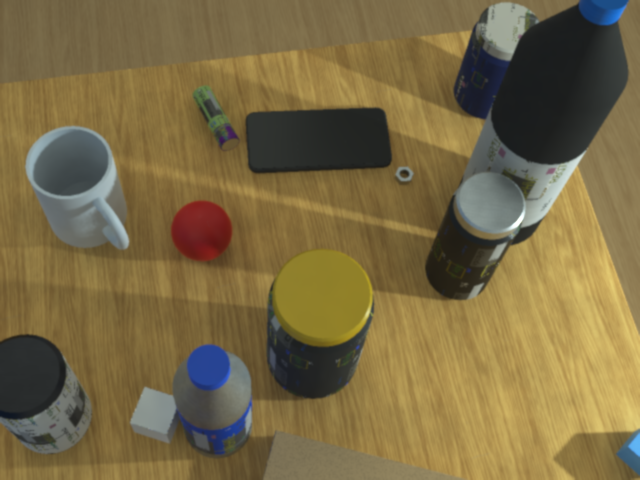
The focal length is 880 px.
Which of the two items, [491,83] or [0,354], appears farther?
[491,83]

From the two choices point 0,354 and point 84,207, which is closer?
point 0,354

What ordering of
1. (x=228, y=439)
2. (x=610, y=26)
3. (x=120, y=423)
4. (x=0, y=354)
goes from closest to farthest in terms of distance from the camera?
(x=610, y=26), (x=0, y=354), (x=228, y=439), (x=120, y=423)

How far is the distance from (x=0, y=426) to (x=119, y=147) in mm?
293

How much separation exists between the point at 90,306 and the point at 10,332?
0.073 meters

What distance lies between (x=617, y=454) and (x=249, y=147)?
0.450 m

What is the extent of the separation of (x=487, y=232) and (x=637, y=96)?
139.8 cm

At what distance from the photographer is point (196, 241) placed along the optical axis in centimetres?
79.5

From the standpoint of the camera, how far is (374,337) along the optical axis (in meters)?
0.816

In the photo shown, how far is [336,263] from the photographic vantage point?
682 millimetres

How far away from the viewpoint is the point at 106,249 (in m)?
0.838

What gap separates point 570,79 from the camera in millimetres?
644

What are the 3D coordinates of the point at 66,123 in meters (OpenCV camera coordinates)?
(-0.257, -0.118, 0.896)

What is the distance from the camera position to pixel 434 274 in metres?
0.816

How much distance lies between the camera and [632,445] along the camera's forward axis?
75.6 cm

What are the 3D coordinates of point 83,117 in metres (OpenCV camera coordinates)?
(-0.241, -0.125, 0.901)

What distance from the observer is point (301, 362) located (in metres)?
0.696
